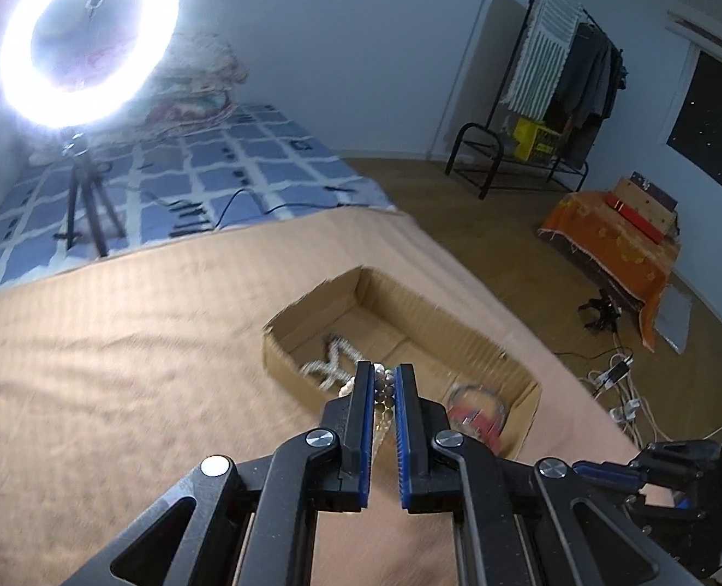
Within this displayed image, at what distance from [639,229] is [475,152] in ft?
4.289

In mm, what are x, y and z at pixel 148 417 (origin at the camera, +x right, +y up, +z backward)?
(-213, -123, -271)

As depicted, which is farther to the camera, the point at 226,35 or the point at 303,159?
the point at 226,35

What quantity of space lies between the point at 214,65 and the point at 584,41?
7.265 feet

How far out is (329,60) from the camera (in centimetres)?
136.8

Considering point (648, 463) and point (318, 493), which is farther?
point (648, 463)

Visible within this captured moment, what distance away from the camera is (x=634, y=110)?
1858 millimetres

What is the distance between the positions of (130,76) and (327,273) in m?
0.848

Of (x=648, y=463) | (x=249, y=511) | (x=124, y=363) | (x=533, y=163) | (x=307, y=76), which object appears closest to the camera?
(x=249, y=511)

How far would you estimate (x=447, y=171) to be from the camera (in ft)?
6.453

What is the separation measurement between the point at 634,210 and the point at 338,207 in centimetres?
173.7

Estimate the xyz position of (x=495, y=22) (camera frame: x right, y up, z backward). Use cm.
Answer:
(84.1, 177.4, -153.6)

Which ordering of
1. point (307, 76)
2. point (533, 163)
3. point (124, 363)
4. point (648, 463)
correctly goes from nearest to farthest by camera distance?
point (648, 463)
point (124, 363)
point (307, 76)
point (533, 163)

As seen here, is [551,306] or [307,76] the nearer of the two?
[551,306]

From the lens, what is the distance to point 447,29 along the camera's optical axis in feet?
4.855

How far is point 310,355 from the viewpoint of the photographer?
1.217 ft

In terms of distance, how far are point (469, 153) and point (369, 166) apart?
2.925 feet

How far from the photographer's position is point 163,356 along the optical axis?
0.325 metres

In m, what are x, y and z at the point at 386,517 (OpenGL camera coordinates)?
(0.019, -0.202, -0.255)

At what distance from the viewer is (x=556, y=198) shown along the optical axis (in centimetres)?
229.5

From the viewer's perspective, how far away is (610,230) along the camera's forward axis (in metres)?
1.267

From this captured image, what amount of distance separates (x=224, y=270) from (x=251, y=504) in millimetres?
424

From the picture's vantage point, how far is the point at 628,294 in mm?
1275
